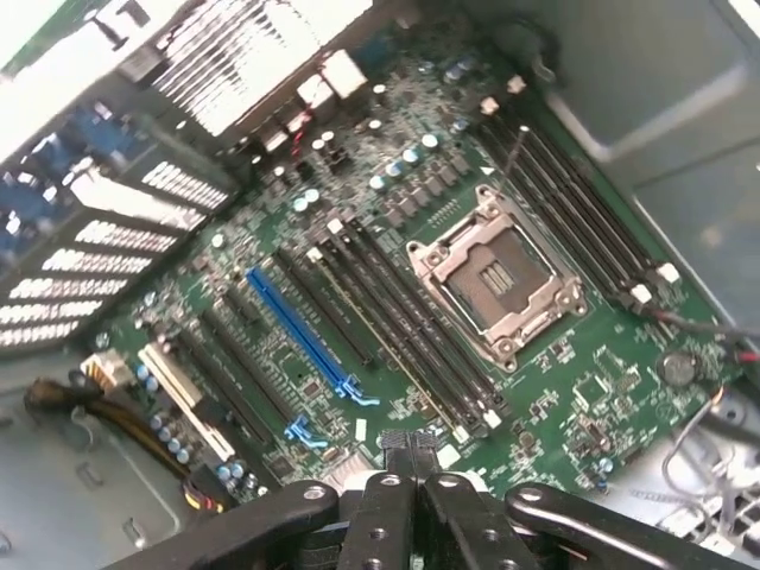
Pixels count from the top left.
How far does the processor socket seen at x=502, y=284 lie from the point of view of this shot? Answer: About 292 millimetres from the camera.
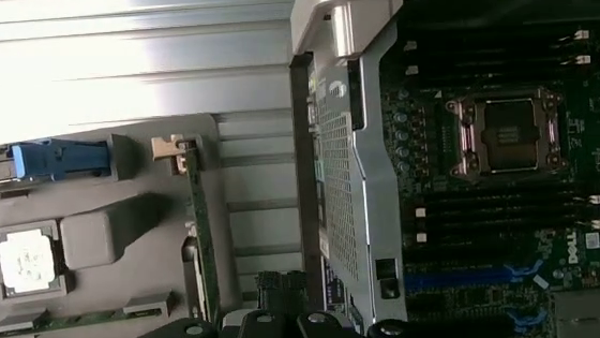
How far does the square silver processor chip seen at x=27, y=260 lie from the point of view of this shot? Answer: About 346 millimetres from the camera.
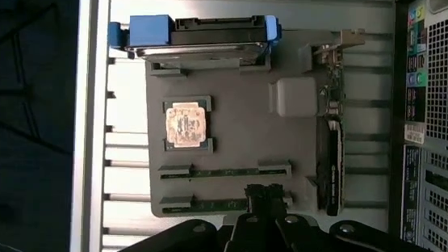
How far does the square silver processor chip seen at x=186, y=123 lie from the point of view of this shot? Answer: About 348 millimetres from the camera.
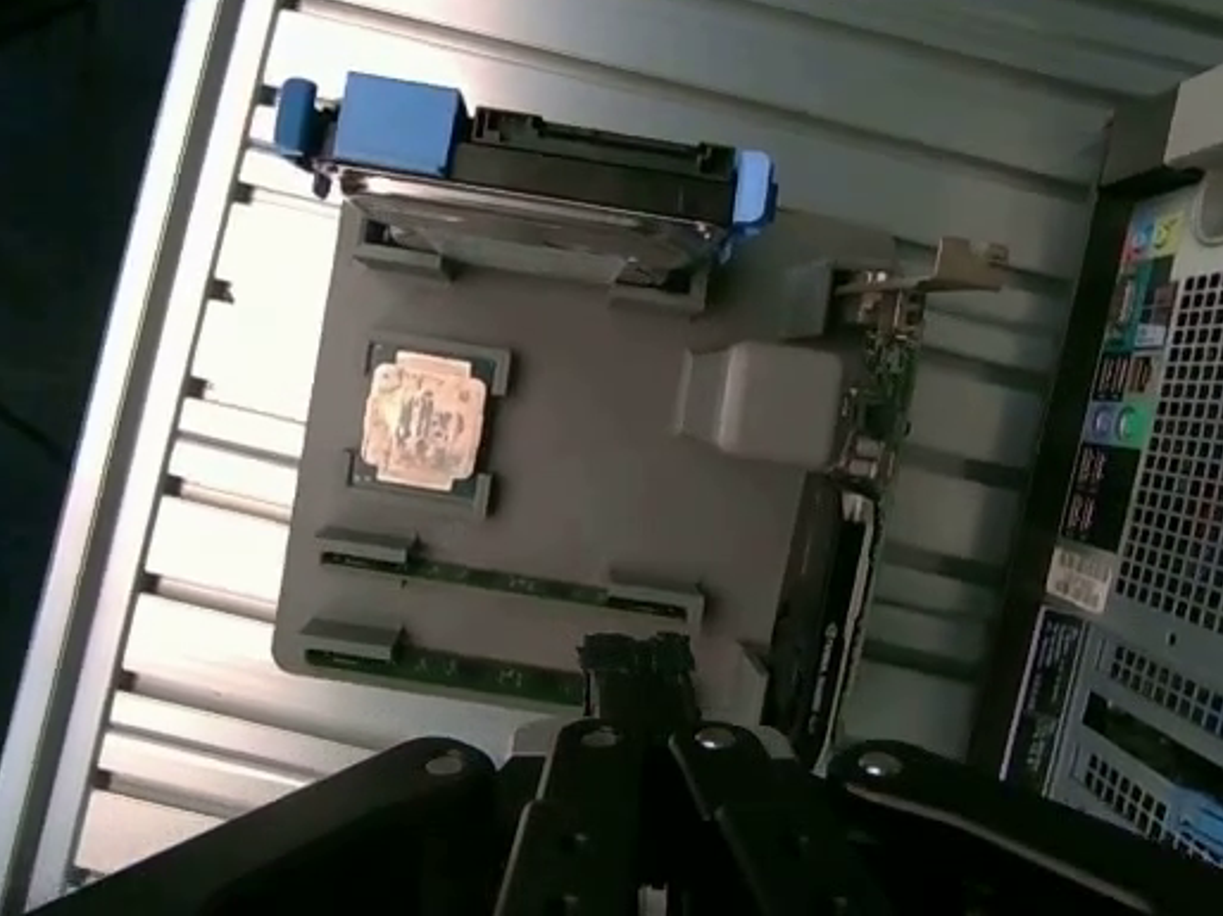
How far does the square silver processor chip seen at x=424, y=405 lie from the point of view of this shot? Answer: About 348 millimetres from the camera.
